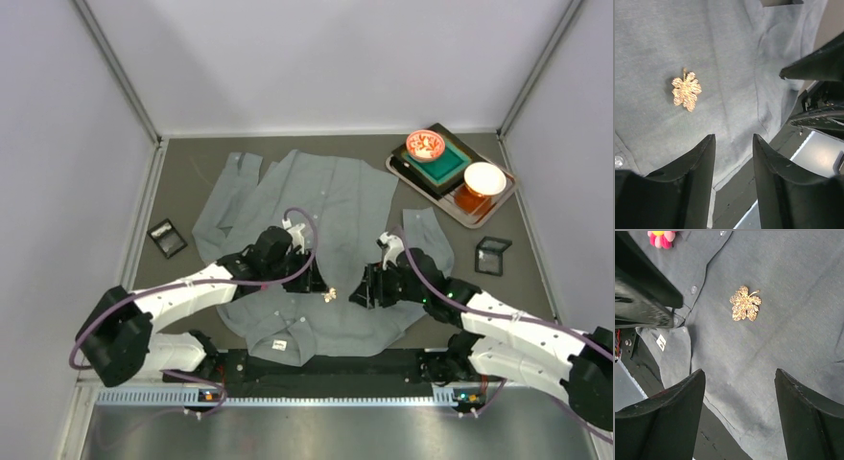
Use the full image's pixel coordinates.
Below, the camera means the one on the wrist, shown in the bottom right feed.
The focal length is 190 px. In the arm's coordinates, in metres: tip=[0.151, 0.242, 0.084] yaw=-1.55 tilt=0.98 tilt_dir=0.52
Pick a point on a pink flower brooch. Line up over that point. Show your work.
Pink flower brooch: pixel (662, 238)
Where the gripper would land: (776, 362)
Gap right in the image ≈ -0.176 m
Gap up in the image ≈ 0.174 m
Image right, in the arm's axes = (cos(yaw), sin(yaw)) = (cos(-1.55), sin(-1.55)) = (0.021, -1.000)
Image up, in the arm's axes = (-sin(yaw), cos(yaw)) = (1.000, 0.021)
Move = gap right * image right + gap up * image up = -0.176 * (0.021, -1.000) + 0.174 * (1.000, 0.021) = (0.170, 0.180) m
New position = tip + move = (0.151, 0.242) + (0.170, 0.180) = (0.321, 0.422) m
Length of the move = sqrt(0.170^2 + 0.180^2) = 0.248 m
Lined up already (within 0.02 m)? 0.248 >= 0.02, so no
